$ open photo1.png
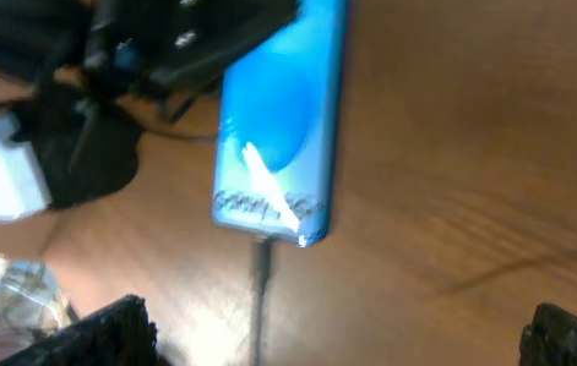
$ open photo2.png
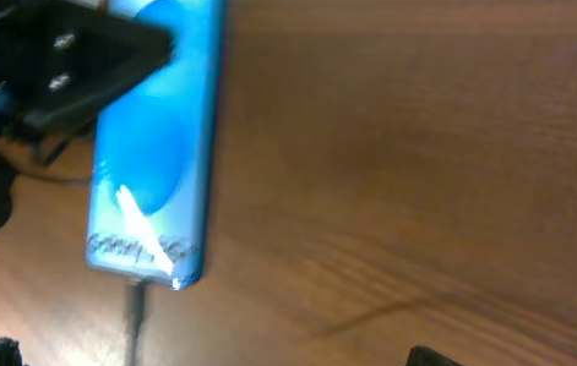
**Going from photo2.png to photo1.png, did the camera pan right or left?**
left

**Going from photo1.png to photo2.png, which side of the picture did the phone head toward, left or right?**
left

